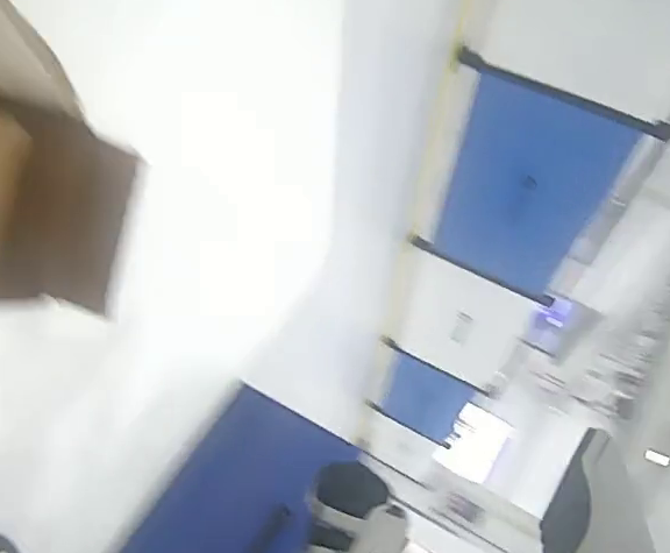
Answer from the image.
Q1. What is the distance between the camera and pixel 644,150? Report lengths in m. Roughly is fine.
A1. Estimated at 3.19 m.

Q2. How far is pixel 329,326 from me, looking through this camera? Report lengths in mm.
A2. I'd say 3649 mm.

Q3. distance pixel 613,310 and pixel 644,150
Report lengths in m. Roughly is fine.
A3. Close to 3.47 m.

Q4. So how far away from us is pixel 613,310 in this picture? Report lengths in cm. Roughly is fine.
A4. Roughly 622 cm from the viewpoint.

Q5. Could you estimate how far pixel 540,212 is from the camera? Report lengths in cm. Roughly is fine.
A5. It's 373 cm away.

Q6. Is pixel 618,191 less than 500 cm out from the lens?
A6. yep

